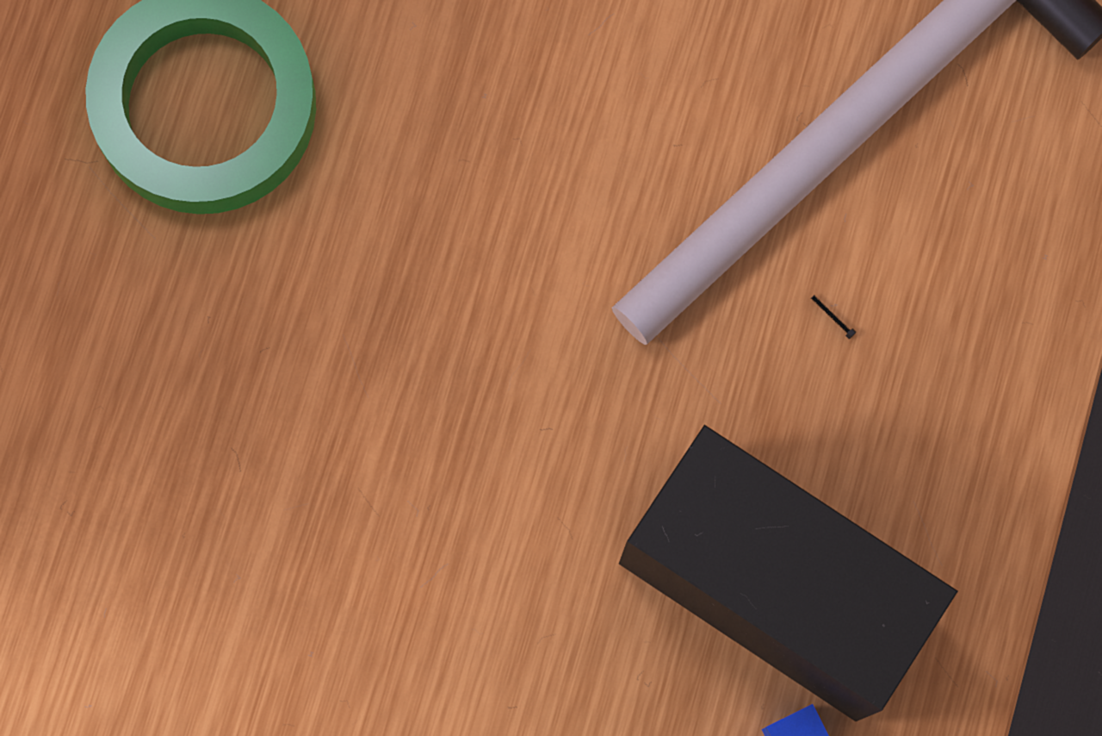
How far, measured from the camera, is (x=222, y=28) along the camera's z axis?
4.128ft

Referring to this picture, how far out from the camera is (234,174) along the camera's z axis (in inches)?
48.49

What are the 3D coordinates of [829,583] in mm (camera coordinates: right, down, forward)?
(125, 97, 1132)

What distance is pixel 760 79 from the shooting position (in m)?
1.271

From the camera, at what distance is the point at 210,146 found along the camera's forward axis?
1259 millimetres

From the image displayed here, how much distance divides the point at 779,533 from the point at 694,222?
192 mm

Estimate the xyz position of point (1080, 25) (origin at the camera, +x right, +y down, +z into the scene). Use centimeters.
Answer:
(26.2, -16.9, 125.2)

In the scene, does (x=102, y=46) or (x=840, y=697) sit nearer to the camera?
(x=840, y=697)

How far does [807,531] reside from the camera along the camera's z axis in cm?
113.7

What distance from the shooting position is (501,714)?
3.961ft

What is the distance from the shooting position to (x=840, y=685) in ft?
3.712

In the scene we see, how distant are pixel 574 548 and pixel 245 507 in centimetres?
16.1

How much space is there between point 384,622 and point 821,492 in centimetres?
22.1

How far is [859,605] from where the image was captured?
113.1 centimetres

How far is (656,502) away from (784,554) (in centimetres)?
6.2

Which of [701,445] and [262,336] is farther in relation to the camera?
[262,336]

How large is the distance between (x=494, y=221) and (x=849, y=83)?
0.630ft

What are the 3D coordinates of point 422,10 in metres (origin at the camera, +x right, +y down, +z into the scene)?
(-0.065, -0.180, 1.275)

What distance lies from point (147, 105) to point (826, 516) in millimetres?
401

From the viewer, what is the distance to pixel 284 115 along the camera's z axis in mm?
1238
